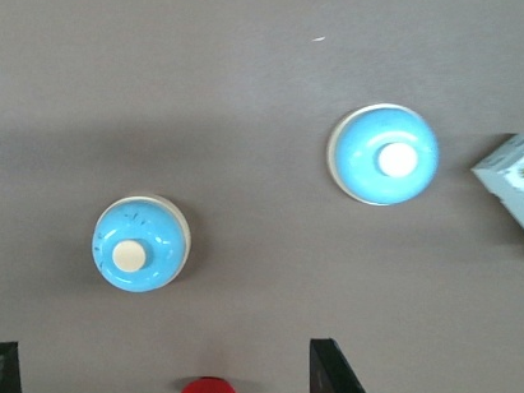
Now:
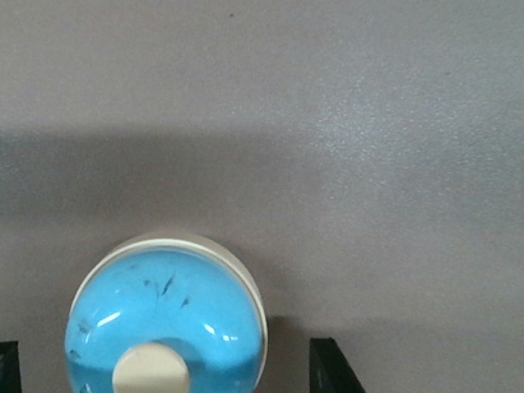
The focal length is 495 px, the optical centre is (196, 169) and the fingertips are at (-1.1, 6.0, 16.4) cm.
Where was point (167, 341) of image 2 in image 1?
[135, 239]
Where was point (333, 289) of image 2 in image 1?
[222, 218]
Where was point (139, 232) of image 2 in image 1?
[122, 192]
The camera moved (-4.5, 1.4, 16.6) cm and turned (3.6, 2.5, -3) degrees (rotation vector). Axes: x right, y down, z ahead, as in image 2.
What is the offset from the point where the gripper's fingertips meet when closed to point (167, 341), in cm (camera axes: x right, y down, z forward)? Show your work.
In image 1: (135, 239)
Lens distortion: small
Corrected for the turn = (135, 239) rotated by (-3.6, -2.5, 3) degrees = (108, 268)
Shift in y = 268 - 341 = -73 px
Pixels from centre = 268 - 169 = 99 px
Depth = (focal length · move down - pixels from centre · move ahead) / shift = (495 · 1.4 - 99 · 16.6) / (-73) = (693 - 1643.4) / (-73) = -950.4 / (-73) = 13.0 cm
Right of the camera = (x - centre x) · depth / focal length = (167 - 196) · 13.0 / 495 = -0.8 cm
Down from the camera = (y - centre y) · depth / focal length = (341 - 169) · 13.0 / 495 = 4.5 cm
From the fingertips = (right, down, depth) - fingertips = (-0.8, 4.5, 13.0) - (-1.1, 6.0, 16.4) = (0.3, -1.5, -3.4) cm
If I closed now, would that point be between the fingertips? no
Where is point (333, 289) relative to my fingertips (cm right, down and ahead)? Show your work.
In image 1: (222, 218)
Lens distortion: small
Corrected for the turn = (222, 218) rotated by (-3.6, -2.5, 3) degrees = (197, 250)
Shift in x = 197 - 333 = -136 px
Pixels from centre = 197 - 196 = 1 px
Depth = (focal length · move right - pixels from centre · move ahead) / shift = (495 · (-4.5) - 1 · 16.6) / (-136) = (-2227.5 - 16.6) / (-136) = -2244.1 / (-136) = 16.5 cm
Right of the camera = (x - centre x) · depth / focal length = (333 - 196) · 16.5 / 495 = 4.6 cm
Down from the camera = (y - centre y) · depth / focal length = (289 - 169) · 16.5 / 495 = 4.0 cm
From the fingertips = (right, down, depth) - fingertips = (4.6, 4.0, 16.5) - (-1.1, 6.0, 16.4) = (5.7, -2.0, 0.1) cm
If I closed now, would that point be between the fingertips? no
